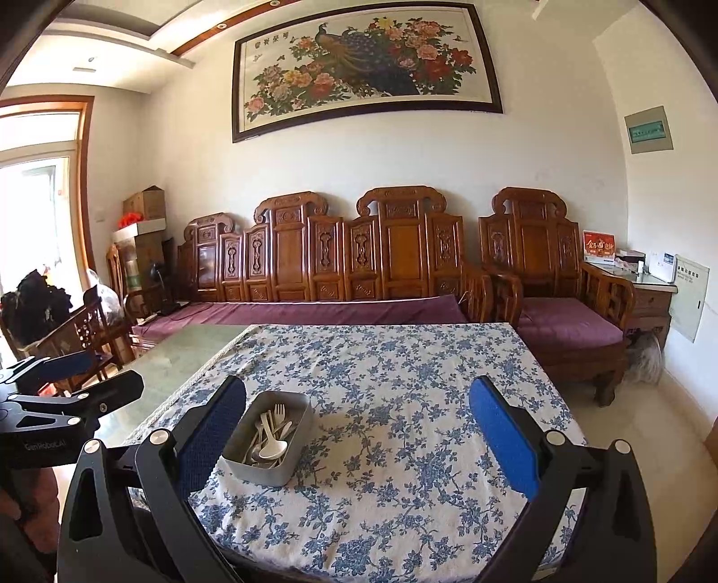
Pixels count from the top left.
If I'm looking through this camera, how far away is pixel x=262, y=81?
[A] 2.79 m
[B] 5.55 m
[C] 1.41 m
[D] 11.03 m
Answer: [C] 1.41 m
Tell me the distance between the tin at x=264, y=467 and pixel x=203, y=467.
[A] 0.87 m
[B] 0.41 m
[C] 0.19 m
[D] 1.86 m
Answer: [B] 0.41 m
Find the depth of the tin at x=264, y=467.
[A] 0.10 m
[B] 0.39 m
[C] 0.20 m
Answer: [B] 0.39 m
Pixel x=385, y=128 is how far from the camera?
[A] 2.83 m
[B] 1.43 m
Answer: [B] 1.43 m
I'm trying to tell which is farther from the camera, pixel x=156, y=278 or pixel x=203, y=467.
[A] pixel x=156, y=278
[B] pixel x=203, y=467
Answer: [A] pixel x=156, y=278
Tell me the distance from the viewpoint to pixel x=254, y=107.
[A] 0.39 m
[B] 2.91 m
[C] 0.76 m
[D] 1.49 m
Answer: [D] 1.49 m
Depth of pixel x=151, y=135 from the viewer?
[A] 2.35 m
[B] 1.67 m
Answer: [B] 1.67 m
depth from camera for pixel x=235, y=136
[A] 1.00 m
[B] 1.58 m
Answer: [B] 1.58 m
